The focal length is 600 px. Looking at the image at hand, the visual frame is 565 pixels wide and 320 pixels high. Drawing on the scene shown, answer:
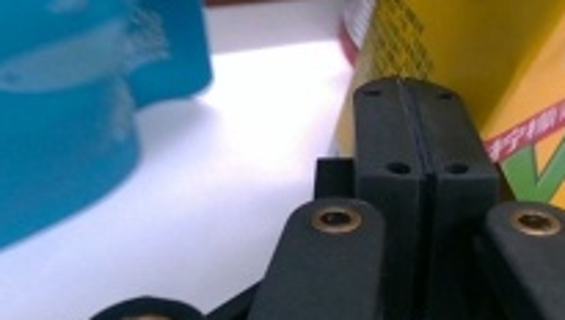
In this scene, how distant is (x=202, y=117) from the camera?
176 millimetres

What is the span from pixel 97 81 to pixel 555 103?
3.42 inches

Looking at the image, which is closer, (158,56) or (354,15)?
(158,56)

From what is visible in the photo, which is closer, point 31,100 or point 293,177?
point 31,100

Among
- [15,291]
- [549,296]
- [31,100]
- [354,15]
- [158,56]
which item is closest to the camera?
[549,296]

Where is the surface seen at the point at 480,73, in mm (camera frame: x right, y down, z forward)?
(31, -13, 89)

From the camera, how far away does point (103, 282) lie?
5.63 inches

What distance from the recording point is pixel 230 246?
0.499 ft

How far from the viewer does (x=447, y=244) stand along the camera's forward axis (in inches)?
3.01

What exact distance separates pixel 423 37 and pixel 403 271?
4.4cm

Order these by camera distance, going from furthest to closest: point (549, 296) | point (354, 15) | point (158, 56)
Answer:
point (354, 15)
point (158, 56)
point (549, 296)

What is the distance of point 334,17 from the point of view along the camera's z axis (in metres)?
0.210

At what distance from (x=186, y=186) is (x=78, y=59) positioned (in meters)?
0.054

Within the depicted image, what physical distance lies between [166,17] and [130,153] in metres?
0.035

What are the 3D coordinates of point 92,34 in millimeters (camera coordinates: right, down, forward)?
(-35, -23, 115)

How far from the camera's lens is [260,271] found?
0.489 feet

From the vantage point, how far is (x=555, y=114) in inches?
3.63

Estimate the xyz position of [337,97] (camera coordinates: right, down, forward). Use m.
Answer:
(0.018, -0.020, 0.187)

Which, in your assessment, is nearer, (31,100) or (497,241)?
(497,241)

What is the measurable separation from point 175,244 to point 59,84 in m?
0.051

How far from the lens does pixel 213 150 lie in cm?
16.9

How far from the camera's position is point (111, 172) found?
5.96 inches

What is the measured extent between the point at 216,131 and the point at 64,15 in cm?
7.1
